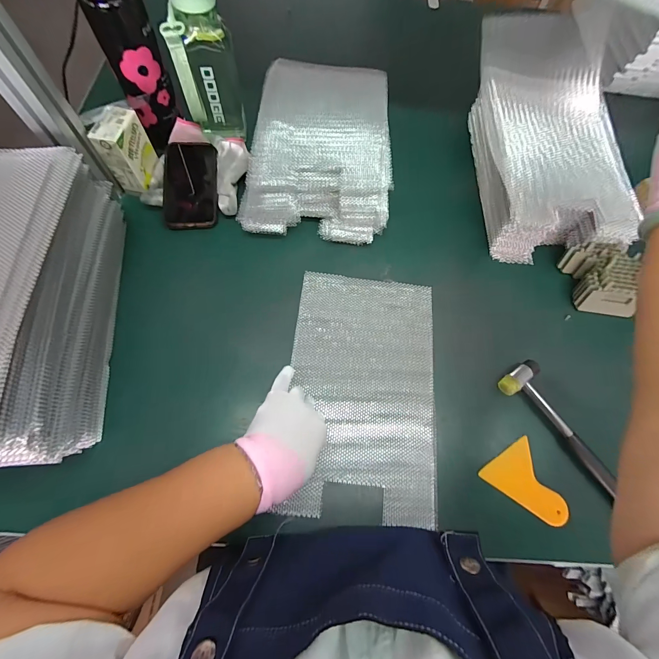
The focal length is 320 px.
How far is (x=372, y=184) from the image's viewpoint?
466 mm

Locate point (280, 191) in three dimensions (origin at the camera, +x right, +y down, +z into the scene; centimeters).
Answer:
(-7.3, -20.6, 47.8)

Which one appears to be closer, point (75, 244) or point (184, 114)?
point (75, 244)

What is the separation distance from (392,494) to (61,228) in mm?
504

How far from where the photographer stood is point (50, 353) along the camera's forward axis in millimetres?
340

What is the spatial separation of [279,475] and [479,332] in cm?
38.4

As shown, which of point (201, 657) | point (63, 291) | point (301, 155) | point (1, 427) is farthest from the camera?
point (301, 155)

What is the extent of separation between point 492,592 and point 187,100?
0.683m

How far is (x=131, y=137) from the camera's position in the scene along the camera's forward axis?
1.530ft

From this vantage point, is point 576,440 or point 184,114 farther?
point 184,114

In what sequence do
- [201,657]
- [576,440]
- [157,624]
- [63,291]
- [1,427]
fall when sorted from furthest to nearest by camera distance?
[576,440] → [63,291] → [1,427] → [157,624] → [201,657]

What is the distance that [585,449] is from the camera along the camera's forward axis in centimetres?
41.1

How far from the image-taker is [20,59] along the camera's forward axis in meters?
0.346

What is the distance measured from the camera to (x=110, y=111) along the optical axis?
1.483 ft

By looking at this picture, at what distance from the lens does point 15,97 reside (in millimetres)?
370

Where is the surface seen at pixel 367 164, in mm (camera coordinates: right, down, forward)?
(57, -245, 475)

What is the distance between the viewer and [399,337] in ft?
1.535

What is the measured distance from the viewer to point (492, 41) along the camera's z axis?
57.3cm

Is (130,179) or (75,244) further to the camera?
(130,179)

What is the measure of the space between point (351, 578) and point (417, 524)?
0.187m

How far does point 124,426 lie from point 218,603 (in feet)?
0.912

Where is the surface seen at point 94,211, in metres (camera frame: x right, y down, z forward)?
(-0.313, -0.157, 0.427)

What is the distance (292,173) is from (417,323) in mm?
292
